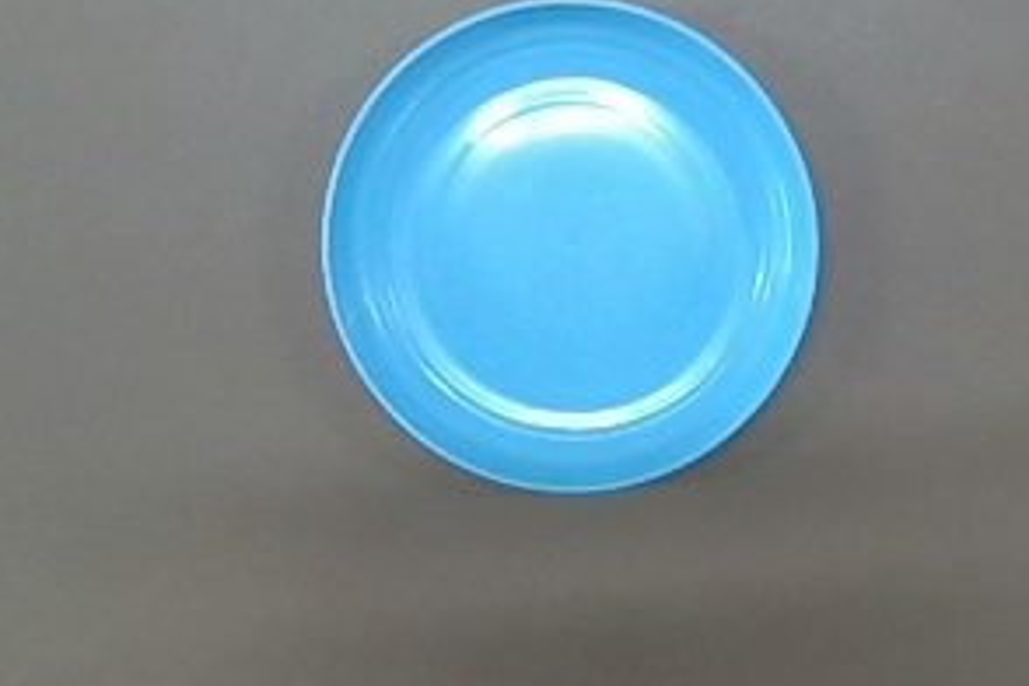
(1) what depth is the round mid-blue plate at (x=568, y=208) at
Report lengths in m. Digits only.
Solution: 0.557
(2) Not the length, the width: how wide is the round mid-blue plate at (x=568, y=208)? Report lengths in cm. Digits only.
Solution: 19.7
